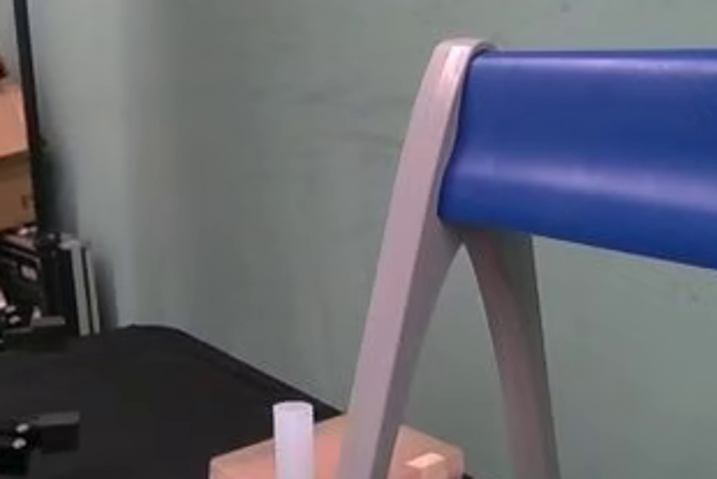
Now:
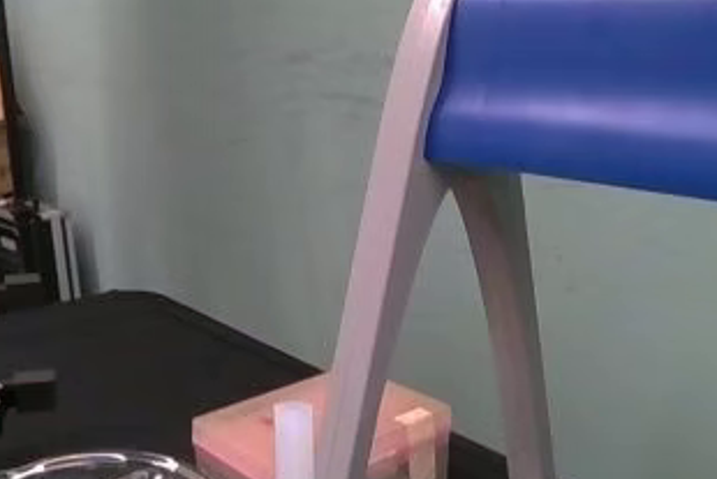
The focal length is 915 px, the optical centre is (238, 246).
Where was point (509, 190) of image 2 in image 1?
[520, 245]
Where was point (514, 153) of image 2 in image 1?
[526, 218]
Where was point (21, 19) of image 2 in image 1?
[46, 53]
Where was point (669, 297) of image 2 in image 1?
[683, 341]
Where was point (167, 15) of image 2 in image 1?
[189, 52]
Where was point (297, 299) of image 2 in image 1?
[314, 335]
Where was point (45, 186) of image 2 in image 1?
[66, 216]
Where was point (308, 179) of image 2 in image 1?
[326, 216]
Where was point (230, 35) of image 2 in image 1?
[250, 74]
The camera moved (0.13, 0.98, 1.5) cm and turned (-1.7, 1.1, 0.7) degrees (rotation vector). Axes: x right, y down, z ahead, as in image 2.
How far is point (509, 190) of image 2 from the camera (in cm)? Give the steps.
Match in image 1: (520, 245)
Lens distortion: small
Corrected for the turn = (520, 245) rotated by (1.7, -1.1, -0.7) degrees = (501, 215)
Parallax in y = 215 - 190 = 25 px
Pixels from centre = 215 - 246 = -31 px
Depth = (focal length · move down - pixels from centre · move ahead) / parallax = (915 · 0.98 - (-31) · 1.5) / 25 = (896.7 - (-46.5)) / 25 = 943.2 / 25 = 37.7 cm
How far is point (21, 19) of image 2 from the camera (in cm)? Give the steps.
Match in image 1: (46, 53)
Lens distortion: small
Corrected for the turn = (46, 53) rotated by (1.7, -1.1, -0.7) degrees = (24, 26)
Parallax in y = 26 - 19 = 7 px, too small to triangulate
Depth ≈ 185.2 cm
